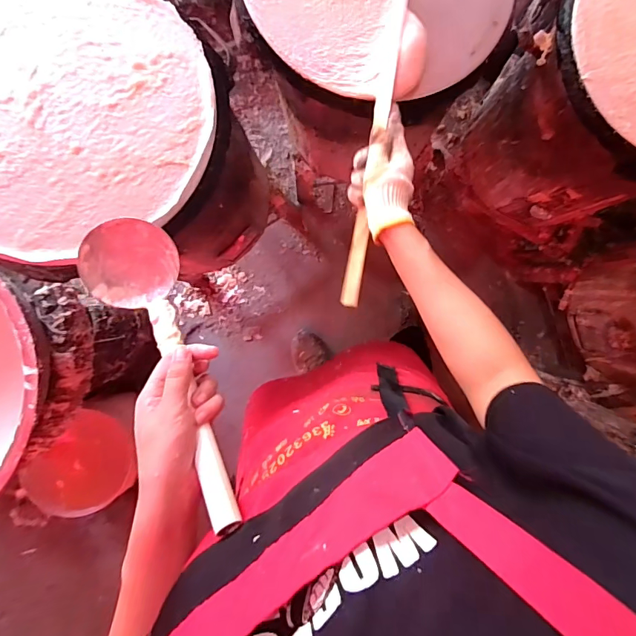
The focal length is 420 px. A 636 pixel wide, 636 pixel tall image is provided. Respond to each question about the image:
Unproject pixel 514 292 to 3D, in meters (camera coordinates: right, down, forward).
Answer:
(0.724, -0.099, 1.440)

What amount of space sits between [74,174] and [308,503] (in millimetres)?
482

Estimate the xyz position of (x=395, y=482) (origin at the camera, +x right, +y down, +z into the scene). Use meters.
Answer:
(0.055, 0.109, 0.291)

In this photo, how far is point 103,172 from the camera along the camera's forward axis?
0.540 metres

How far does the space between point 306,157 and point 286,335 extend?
0.631m

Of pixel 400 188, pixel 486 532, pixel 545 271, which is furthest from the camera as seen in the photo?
pixel 545 271

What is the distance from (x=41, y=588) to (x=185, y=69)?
1.718 meters

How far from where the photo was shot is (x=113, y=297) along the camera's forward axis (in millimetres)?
483

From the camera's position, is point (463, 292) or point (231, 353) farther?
point (231, 353)

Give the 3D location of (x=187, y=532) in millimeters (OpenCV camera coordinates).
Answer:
(-97, 164, 364)

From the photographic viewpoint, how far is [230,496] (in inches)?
13.99

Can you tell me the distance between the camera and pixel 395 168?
1.531ft

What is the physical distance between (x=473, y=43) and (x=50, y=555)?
6.155 ft

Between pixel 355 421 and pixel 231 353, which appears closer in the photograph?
pixel 355 421

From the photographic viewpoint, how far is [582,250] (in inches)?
54.66

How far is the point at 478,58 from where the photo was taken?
20.37 inches

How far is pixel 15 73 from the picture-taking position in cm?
53.9

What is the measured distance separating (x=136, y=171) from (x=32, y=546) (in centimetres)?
149.3

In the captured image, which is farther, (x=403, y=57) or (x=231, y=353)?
(x=231, y=353)

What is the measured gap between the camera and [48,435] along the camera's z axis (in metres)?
0.868

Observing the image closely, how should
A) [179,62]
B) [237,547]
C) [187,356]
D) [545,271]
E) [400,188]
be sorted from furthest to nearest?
[545,271], [179,62], [400,188], [187,356], [237,547]

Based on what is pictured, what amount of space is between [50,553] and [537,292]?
1.804 m

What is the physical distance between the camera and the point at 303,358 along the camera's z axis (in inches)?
54.12
